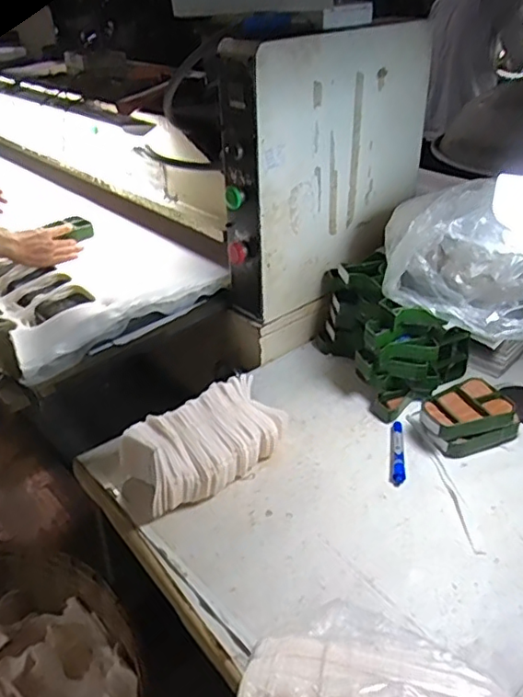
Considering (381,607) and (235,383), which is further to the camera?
(235,383)

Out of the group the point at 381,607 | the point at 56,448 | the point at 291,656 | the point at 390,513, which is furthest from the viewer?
the point at 56,448

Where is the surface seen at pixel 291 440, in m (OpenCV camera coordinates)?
(0.051, 0.159, 1.009)

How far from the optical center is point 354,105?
3.605 feet

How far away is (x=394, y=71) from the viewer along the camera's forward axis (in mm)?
1139

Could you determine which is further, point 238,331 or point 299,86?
point 238,331

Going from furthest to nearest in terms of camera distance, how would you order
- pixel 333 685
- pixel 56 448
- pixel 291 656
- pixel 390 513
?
1. pixel 56 448
2. pixel 390 513
3. pixel 291 656
4. pixel 333 685

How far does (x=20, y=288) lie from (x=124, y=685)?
31.03 inches

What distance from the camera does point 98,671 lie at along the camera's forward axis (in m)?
1.057

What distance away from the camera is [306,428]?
41.03 inches

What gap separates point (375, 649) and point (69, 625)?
79.5 cm

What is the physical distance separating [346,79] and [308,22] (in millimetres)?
123

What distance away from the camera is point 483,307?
0.999m

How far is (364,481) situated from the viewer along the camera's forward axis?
0.942 m

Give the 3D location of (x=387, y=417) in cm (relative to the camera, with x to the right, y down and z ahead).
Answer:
(22.7, 12.4, 106.7)

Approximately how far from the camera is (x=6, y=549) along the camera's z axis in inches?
48.59

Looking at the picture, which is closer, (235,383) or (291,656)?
(291,656)

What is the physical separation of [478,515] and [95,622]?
768 mm

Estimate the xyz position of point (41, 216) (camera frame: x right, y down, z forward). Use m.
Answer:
(-0.704, -0.424, 1.863)

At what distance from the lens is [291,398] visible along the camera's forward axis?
114.0 centimetres

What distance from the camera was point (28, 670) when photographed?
3.387 feet

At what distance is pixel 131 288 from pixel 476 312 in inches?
36.12

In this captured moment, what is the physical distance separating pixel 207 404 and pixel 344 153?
0.558 metres
